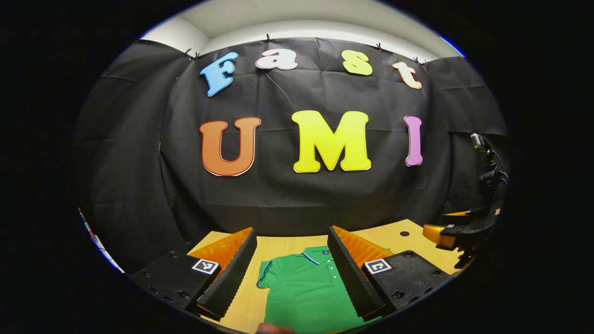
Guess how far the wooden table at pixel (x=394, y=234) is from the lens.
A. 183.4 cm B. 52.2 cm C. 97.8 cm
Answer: B.
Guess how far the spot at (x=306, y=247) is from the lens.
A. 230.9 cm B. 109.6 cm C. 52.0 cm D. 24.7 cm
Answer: C.
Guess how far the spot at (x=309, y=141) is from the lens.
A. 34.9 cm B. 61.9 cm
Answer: B.
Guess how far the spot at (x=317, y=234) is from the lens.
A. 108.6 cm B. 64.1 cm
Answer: B.
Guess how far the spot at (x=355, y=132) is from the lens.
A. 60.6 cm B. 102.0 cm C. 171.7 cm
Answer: A.
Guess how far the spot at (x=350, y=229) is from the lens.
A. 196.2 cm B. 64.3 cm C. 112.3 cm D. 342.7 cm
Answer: B.
